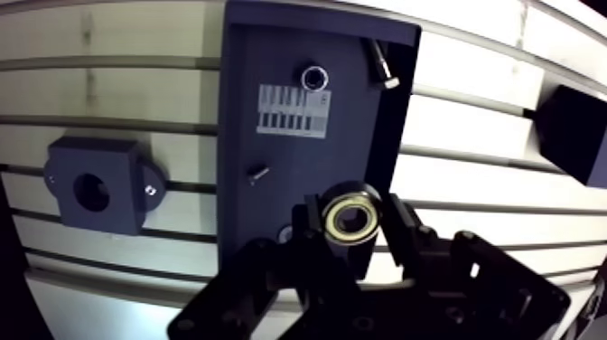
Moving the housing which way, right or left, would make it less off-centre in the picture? right
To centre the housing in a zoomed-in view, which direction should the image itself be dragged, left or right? right
